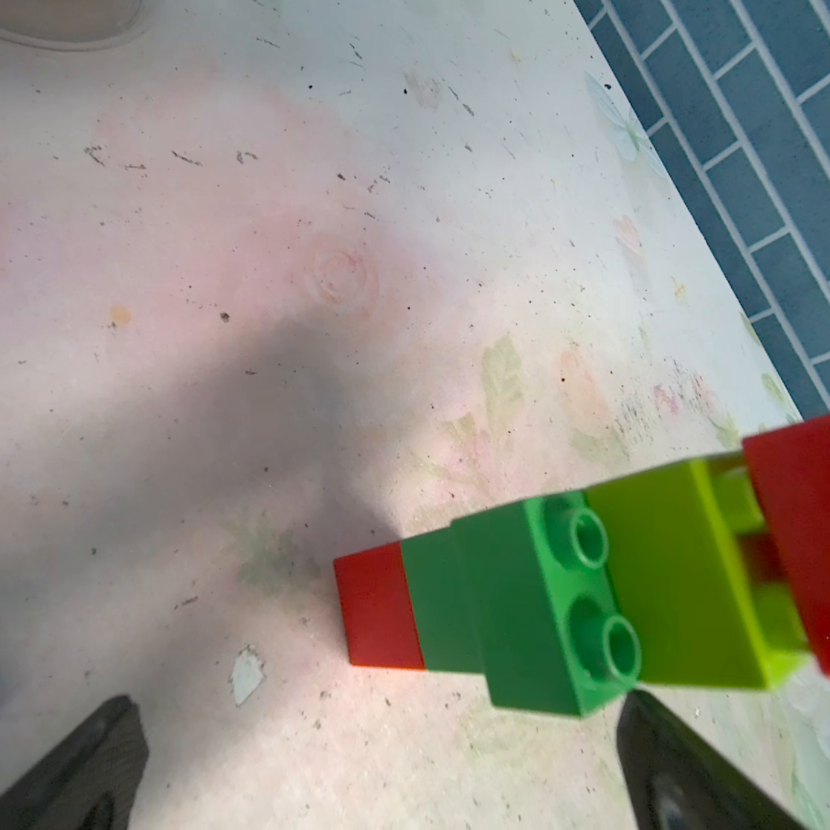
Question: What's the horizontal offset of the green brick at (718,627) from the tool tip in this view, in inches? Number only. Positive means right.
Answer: 2.1

